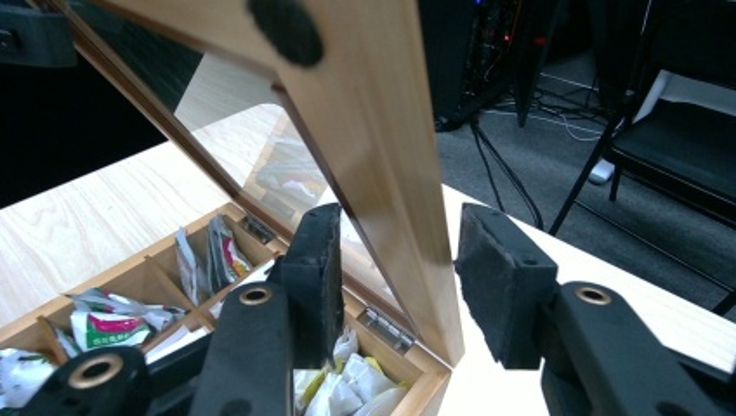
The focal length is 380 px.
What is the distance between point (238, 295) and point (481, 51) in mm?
1846

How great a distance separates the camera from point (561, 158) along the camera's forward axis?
63.85 inches

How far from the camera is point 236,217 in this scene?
0.32 metres

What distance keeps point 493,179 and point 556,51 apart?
3.204ft

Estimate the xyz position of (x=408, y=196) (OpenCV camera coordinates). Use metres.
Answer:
(0.008, -0.002, 0.075)

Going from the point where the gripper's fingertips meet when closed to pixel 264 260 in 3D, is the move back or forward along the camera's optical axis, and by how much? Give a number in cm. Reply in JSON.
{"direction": "forward", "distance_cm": 17.0}

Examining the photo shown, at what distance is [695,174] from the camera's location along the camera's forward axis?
851 mm

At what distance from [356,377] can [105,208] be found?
37.0 centimetres

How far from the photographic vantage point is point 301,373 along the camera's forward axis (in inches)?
9.15

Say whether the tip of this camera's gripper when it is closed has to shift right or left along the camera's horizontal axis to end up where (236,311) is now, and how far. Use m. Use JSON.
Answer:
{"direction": "left", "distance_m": 0.031}

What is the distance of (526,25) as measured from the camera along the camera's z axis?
70.27 inches

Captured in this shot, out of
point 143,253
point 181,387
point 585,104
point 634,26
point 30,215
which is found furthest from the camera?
point 585,104

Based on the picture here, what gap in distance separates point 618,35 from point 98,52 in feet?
6.74

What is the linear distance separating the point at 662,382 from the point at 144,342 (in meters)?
0.26

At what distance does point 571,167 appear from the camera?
5.153ft

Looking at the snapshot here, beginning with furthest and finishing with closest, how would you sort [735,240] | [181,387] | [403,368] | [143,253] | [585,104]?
1. [585,104]
2. [735,240]
3. [143,253]
4. [403,368]
5. [181,387]

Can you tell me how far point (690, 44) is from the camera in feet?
2.54

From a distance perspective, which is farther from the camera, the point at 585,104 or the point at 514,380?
the point at 585,104

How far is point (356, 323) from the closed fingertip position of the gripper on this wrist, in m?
0.15

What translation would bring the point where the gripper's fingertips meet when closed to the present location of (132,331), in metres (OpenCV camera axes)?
(-0.162, 0.075, 0.132)

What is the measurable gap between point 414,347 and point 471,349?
0.333ft

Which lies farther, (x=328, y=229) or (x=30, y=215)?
(x=30, y=215)

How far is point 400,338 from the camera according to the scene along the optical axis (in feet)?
0.78

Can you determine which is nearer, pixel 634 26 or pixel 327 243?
pixel 327 243

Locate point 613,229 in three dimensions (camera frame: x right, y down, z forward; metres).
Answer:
(0.855, 0.078, 1.302)

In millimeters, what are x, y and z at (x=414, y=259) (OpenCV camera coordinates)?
(11, 13, 92)

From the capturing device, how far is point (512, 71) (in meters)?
1.98
